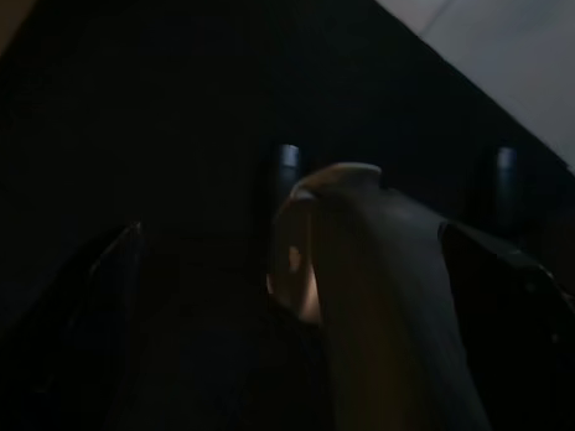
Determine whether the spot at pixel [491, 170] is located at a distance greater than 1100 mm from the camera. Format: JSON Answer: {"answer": false}
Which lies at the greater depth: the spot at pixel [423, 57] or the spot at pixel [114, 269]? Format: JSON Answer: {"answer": "spot at pixel [423, 57]"}
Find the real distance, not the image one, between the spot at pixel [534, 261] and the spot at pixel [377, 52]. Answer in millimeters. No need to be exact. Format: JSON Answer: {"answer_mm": 514}
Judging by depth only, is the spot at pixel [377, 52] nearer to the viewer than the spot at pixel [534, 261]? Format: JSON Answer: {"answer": false}
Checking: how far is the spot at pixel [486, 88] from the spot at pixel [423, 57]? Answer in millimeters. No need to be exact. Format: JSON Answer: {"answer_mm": 85}
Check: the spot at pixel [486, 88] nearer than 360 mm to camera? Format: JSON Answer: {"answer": false}
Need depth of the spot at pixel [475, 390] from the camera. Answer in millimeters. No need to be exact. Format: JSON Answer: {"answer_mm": 91}
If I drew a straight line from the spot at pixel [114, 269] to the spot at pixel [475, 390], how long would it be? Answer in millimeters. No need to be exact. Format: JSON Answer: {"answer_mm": 68}
